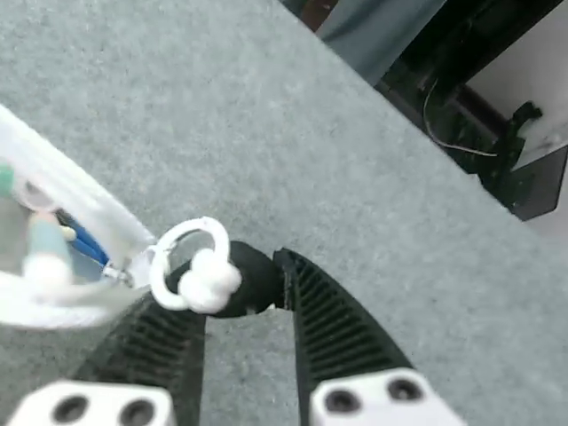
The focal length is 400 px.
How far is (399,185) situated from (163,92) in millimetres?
222

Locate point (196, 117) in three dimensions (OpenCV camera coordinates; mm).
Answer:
(-78, -79, 329)

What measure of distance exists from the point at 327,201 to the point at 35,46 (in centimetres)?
25.6

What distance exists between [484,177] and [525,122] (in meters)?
0.265

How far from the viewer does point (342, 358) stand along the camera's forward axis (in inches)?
3.53

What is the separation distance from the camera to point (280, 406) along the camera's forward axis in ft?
0.923

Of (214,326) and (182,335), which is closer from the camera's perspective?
(182,335)

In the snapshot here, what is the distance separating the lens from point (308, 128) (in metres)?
0.362

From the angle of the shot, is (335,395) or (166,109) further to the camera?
(166,109)

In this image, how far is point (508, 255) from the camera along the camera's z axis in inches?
15.14

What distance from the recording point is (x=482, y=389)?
12.62 inches

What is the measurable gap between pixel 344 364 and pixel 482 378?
293 mm

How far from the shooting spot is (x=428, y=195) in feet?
1.243

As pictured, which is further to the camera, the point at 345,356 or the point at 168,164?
the point at 168,164

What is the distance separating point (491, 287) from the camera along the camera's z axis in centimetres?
36.3

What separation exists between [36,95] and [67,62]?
0.037m

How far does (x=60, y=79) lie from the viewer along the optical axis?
0.990ft

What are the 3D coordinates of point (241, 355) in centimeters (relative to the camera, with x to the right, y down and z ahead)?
(-3.5, 10.1, 28.5)

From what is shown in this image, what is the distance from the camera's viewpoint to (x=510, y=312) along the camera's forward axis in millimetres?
359

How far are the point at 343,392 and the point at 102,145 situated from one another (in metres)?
0.275

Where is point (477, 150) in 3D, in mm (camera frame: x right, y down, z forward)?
(713, -240, 1534)
